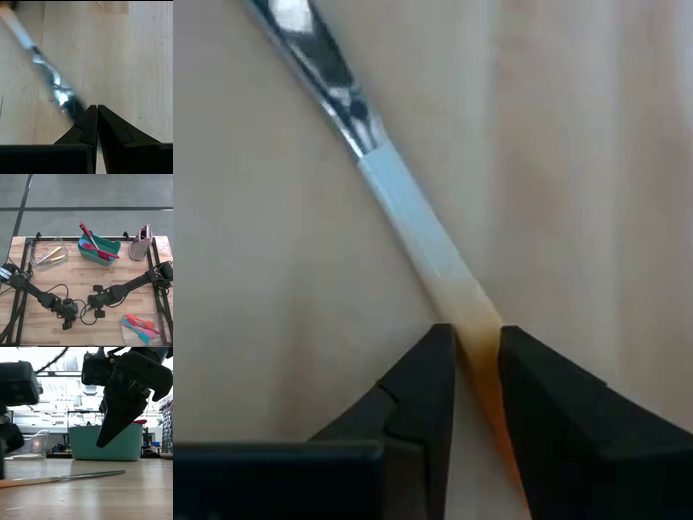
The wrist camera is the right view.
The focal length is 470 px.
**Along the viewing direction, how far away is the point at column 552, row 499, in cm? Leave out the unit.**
7

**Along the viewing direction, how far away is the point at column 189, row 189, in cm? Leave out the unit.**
8

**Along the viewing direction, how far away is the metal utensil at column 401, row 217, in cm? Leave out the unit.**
10

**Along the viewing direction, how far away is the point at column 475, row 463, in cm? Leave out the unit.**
10

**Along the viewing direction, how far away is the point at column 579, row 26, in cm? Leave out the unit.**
12

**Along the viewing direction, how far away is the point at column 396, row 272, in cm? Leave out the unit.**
10

